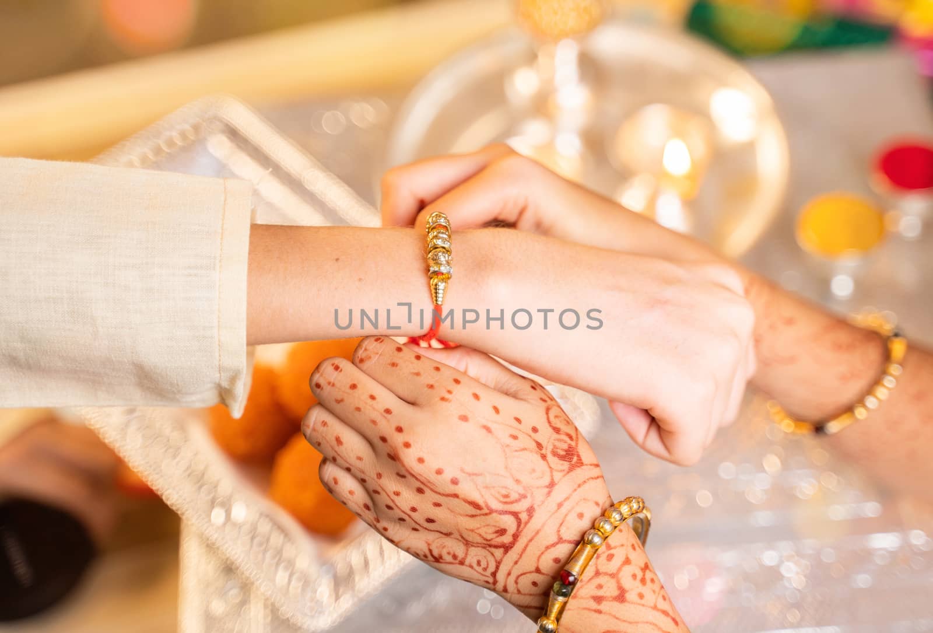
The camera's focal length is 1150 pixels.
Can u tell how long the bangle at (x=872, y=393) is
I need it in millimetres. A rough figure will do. About 63 millimetres.
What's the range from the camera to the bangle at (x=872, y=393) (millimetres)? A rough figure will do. I'd say 489 millimetres.
